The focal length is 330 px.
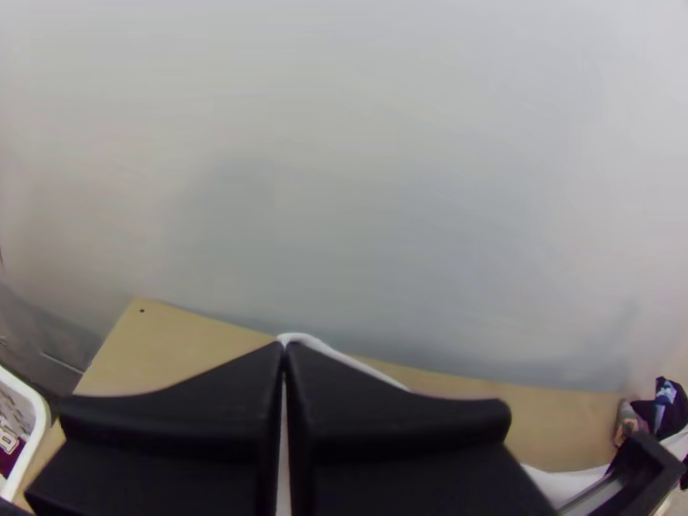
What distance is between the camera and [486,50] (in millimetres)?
264

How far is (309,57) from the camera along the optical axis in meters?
0.273

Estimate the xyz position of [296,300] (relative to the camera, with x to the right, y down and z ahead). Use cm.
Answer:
(-6.3, 5.8, 44.0)

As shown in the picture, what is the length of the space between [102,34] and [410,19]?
0.328m

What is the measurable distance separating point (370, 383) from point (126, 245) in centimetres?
44.5

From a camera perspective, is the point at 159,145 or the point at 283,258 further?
the point at 283,258

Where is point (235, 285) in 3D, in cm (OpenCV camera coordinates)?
(-14.5, 3.7, 42.5)

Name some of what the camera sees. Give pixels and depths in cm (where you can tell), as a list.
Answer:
- shirt (345, 357)
- white basket (30, 396): 23.7 cm

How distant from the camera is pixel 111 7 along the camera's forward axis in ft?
0.690

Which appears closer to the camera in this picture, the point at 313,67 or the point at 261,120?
the point at 313,67

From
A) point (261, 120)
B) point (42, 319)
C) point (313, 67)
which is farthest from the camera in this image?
point (42, 319)

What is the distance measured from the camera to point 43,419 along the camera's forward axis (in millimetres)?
228

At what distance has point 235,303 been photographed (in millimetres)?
441

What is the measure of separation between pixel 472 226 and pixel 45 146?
574 mm

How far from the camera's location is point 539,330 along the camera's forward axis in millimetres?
489

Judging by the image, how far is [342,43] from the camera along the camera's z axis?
266 millimetres

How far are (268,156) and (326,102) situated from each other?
8.4 cm

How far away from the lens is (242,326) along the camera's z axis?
46.5 cm
